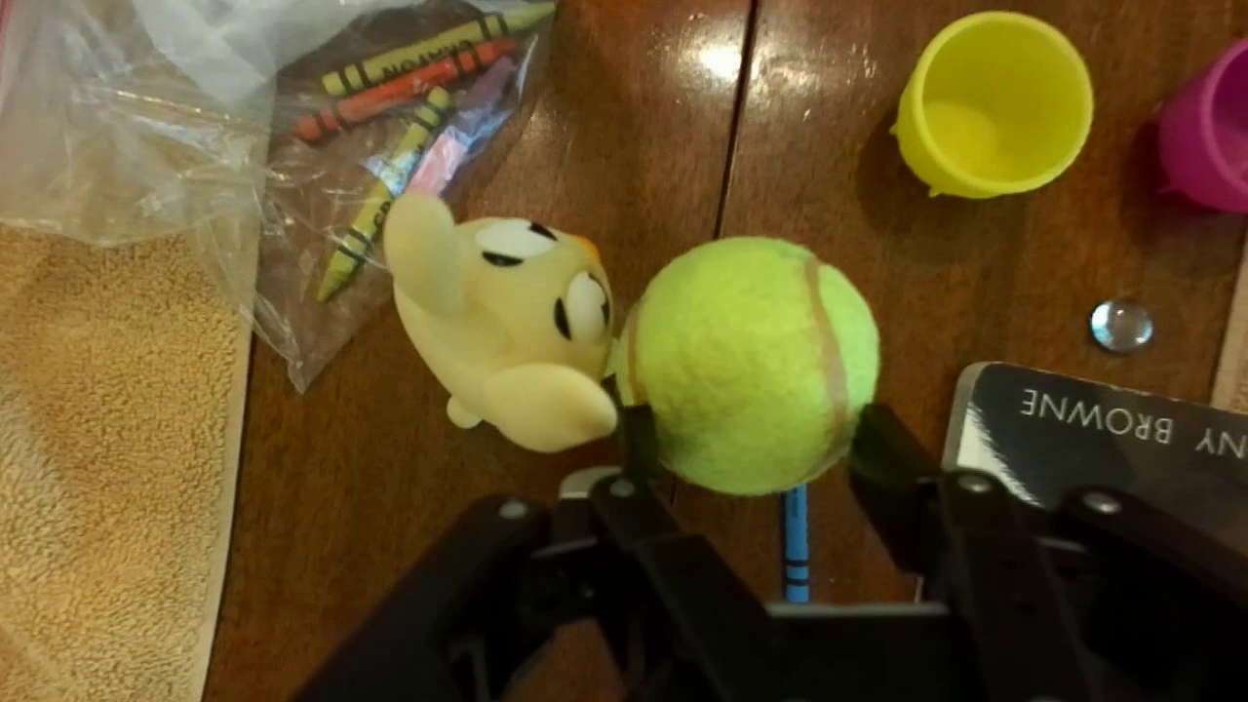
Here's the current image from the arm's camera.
[request] I'm trying to tell which is farther from the camera, the pale rabbit toy or the blue crayon.
(1) the pale rabbit toy (2) the blue crayon
[reply] 2
[request] I'm trying to tell which is farther from the camera, the crayon bag or the green ball.
(1) the crayon bag (2) the green ball
[reply] 1
[request] What's the grasp width for the green ball?
(1) 6 centimeters (2) 21 centimeters (3) 11 centimeters
[reply] 1
